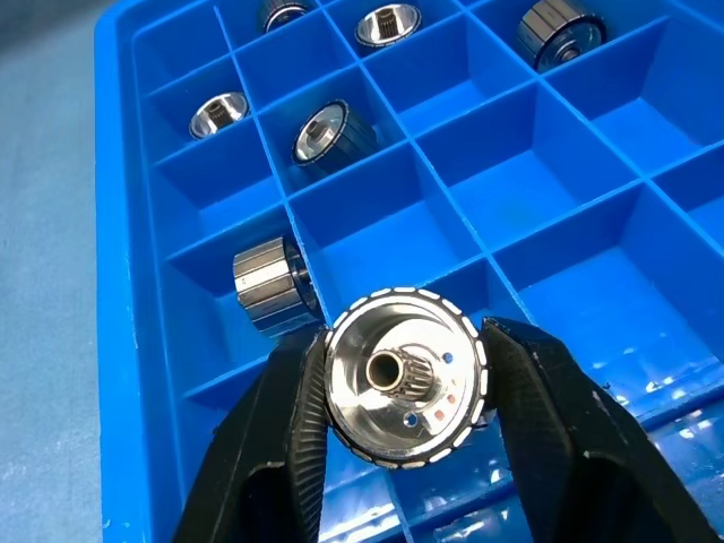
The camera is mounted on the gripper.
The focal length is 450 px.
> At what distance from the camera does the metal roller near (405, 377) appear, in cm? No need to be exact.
It's about 9 cm away.
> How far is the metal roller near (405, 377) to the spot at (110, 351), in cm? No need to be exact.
I'd say 8 cm.
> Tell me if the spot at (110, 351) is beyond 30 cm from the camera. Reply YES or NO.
NO
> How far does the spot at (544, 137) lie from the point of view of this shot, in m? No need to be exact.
0.17 m or so.
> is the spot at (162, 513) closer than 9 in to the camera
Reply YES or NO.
YES
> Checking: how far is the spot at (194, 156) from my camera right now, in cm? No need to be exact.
Its depth is about 19 cm.
